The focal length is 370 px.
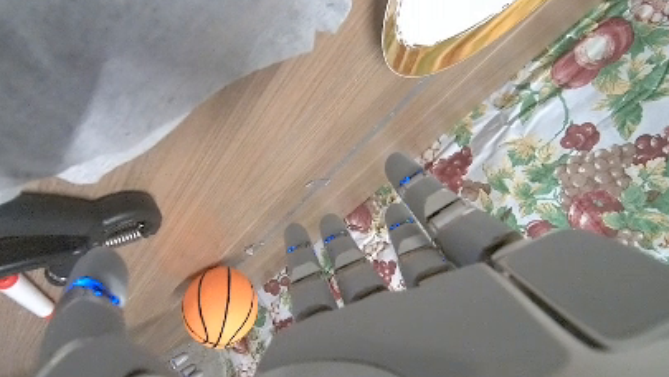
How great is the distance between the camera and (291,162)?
40.1cm

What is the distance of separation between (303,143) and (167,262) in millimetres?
224

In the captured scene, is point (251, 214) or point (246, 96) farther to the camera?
point (251, 214)

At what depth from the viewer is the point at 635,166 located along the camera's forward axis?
21.52 inches

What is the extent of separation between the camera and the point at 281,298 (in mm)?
890

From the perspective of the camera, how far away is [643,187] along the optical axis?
0.543m

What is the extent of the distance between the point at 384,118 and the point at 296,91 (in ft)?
0.584

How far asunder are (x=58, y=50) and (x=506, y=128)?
2.080ft

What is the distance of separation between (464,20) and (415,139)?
256mm

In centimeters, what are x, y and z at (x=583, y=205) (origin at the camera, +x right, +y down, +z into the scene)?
(36.9, 2.7, 57.9)

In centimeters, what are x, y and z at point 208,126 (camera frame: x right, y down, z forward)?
(-9.2, -4.1, 26.5)

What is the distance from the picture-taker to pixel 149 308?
0.547 meters

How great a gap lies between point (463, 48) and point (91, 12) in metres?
0.355

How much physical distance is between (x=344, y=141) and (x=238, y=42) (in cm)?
29.7

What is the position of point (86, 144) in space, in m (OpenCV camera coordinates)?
(-0.084, -0.014, 0.119)

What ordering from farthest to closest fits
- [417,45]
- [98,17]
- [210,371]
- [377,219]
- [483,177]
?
[210,371] → [377,219] → [483,177] → [417,45] → [98,17]

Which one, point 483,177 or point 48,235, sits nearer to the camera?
point 48,235

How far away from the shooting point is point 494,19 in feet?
1.223

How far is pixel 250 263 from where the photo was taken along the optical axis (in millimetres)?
670

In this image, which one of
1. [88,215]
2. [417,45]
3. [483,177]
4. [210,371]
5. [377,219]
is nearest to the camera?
[88,215]

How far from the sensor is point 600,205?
22.48 inches

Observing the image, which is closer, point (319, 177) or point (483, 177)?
point (319, 177)

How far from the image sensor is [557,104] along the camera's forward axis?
58.9 centimetres
